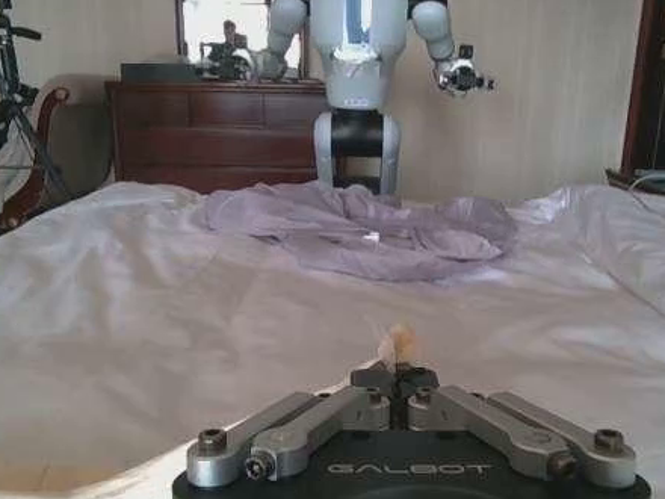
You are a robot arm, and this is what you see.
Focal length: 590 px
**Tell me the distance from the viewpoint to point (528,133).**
Somewhere near 329.2cm.

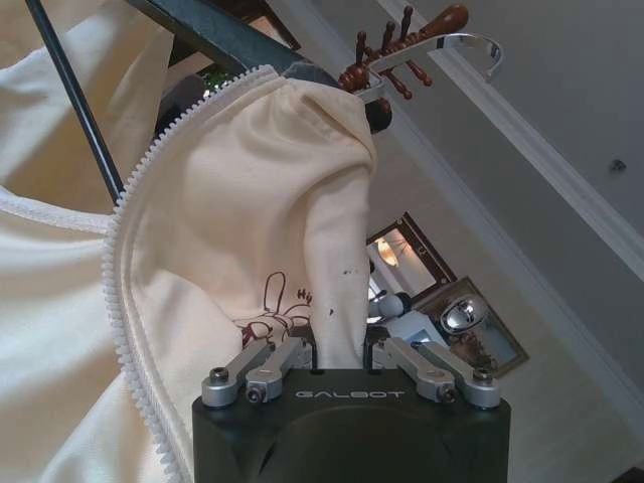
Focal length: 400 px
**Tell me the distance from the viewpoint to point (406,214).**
Somewhere near 359.8cm.

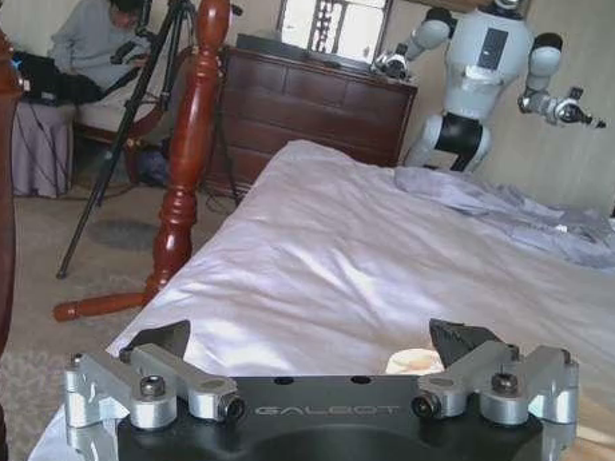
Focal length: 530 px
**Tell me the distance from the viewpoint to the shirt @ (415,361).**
Somewhere near 49.9cm.

